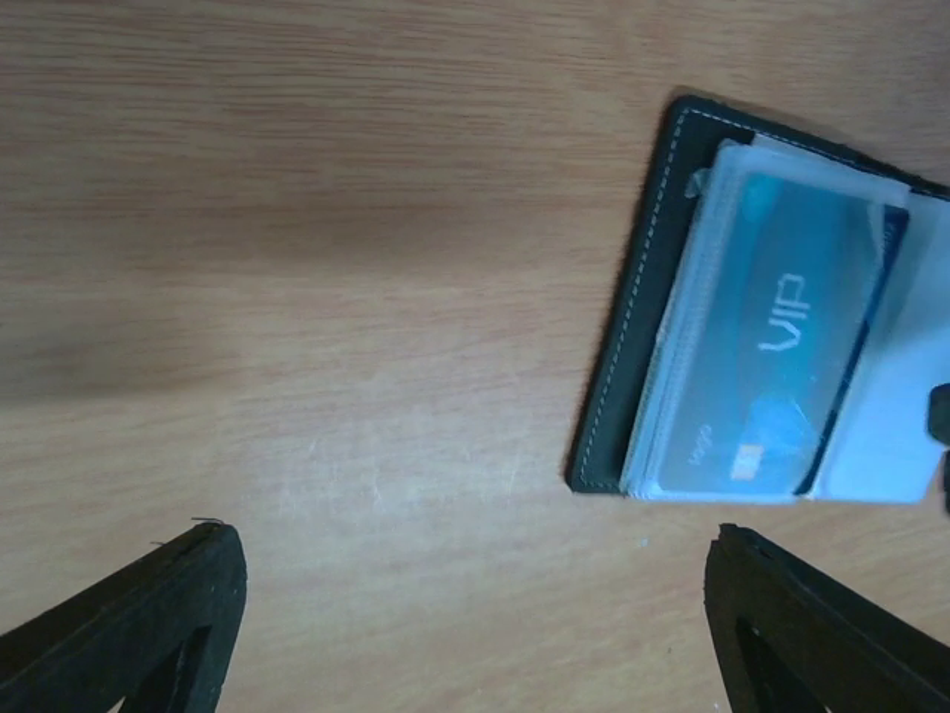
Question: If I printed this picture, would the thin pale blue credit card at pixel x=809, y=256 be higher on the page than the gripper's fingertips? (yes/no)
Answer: yes

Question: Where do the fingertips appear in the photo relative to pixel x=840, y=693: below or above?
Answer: above

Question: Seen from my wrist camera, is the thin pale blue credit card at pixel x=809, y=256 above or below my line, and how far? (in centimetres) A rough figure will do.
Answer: up by 3

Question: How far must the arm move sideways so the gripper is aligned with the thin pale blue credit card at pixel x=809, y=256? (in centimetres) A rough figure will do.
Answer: right by 9

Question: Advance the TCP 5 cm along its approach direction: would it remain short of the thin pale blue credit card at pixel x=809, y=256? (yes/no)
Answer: yes

